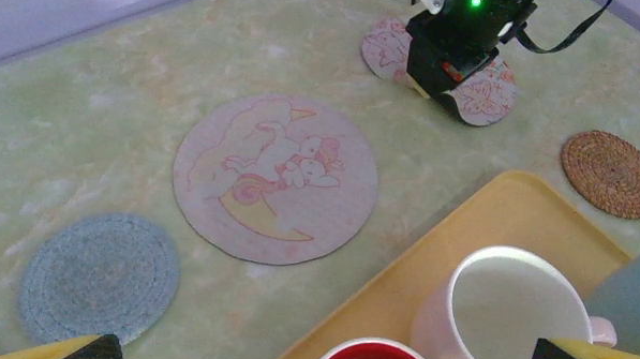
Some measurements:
Suppose the white cup was the goal and the gripper had been traveling to the right as the camera sees it. Has it overshot or stopped short? Answer: stopped short
If you stood beside the camera facing the same way as the lens, which side is the blue-grey coaster at (100, 275) on, left or right? Answer: left
If this photo were mirrored left to right, would the white cup end up on the right half? Answer: no
